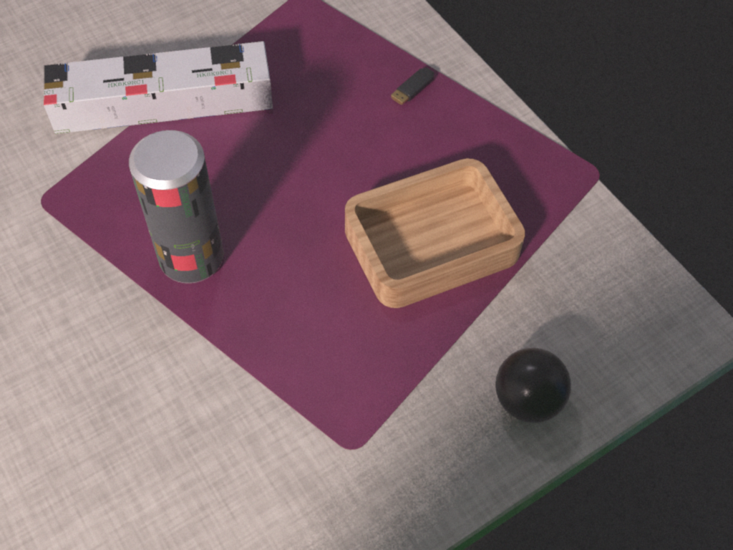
I'm trying to figure out if the ball near (533, 385) or the tray near (432, 232) is closer to the camera. Which? Answer: the ball
which is deeper the box near (157, 87) or the surface at (135, 172) Answer: the box near (157, 87)
Could you estimate how far the can near (177, 205) is from the camera? Answer: roughly 27.1 in
How far is the ball near (533, 385) to the tray near (432, 232)? Answer: roughly 7.1 in
How far is the surface at (469, 182) from me, looking through this camera? Answer: roughly 32.7 in
distance from camera to the surface at (171, 172)? Answer: roughly 26.5 in
distance camera the surface at (175, 109) Answer: roughly 33.9 in
